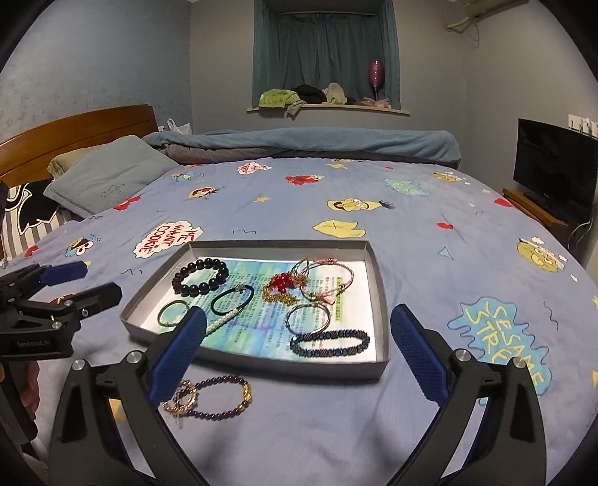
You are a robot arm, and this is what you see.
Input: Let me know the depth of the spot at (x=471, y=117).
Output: 1.526 m.
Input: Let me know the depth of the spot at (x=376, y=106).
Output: 1.950 m.
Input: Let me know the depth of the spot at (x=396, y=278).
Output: 0.290 m.
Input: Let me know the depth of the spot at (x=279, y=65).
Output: 2.048 m.
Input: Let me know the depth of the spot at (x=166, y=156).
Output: 1.112 m.
